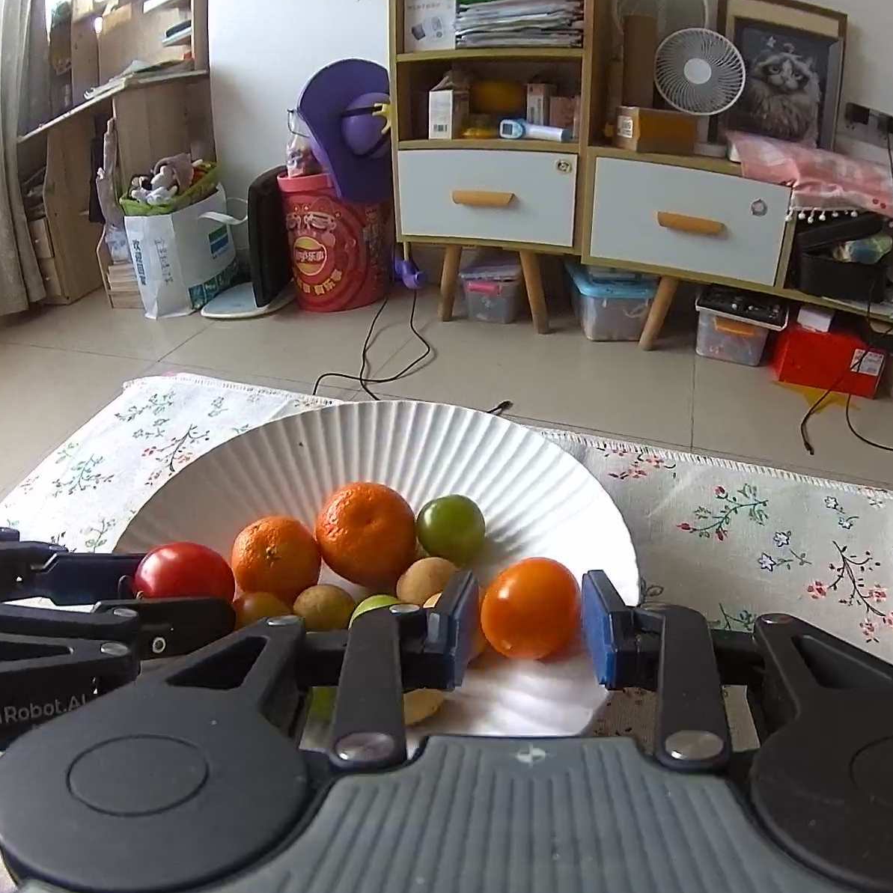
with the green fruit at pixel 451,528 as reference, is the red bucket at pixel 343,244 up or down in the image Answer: Up
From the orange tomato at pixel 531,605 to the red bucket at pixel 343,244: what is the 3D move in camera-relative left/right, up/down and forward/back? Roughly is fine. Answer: 17 inches to the left, then 21 inches up, then 40 inches forward
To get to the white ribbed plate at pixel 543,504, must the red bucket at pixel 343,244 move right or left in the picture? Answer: Right
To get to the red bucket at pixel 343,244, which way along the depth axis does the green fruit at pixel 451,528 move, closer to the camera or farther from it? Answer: Farther
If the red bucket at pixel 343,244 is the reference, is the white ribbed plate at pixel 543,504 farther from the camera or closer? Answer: Closer
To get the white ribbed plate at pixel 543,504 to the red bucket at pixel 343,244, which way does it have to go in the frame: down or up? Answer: Up
